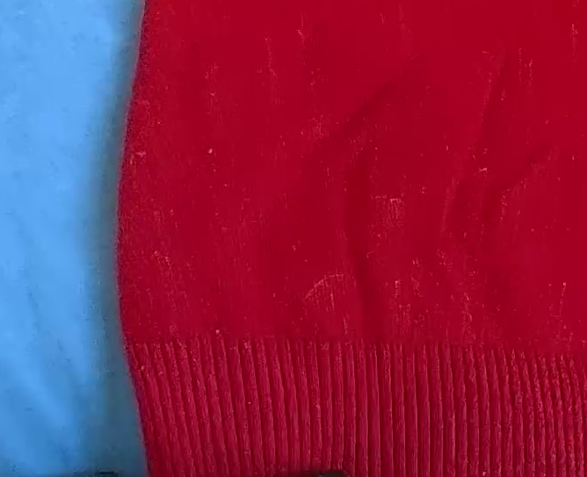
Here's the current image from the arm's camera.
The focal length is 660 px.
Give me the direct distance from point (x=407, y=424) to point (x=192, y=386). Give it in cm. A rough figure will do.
6 cm

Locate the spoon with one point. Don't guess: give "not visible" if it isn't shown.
not visible

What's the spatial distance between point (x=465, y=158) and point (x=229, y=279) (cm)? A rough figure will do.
10 cm

